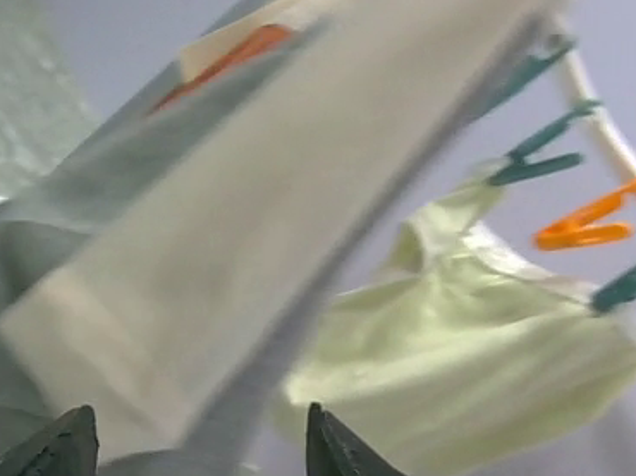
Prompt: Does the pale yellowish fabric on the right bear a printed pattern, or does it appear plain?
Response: The fabric appears plain, with soft folds and no evident printed pattern.

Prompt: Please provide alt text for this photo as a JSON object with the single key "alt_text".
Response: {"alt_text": "A blurry close view of pale fabric beside coloured clips, with a broad beige strip and grey material in the foreground."}

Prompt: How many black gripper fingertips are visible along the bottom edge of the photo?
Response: Two black gripper fingertips are visible along the bottom edge.

Prompt: How far must the end effector move forward until its tips are level with the cream garment near 466,363, in cm? Roughly is fine.
Response: 19 cm

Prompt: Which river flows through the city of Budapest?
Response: The Danube

Prompt: how far sideways is the cream garment near 466,363 from the tool tip
(Unit: cm) Roughly is fine.
Response: right by 17 cm

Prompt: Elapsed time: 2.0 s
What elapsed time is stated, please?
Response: The stated elapsed time is 2.0 s.

Prompt: Estimate the straight-line distance from the gripper tips to the spot near 176,224. (Unit: cm) Roughly is fine.
Response: 6 cm

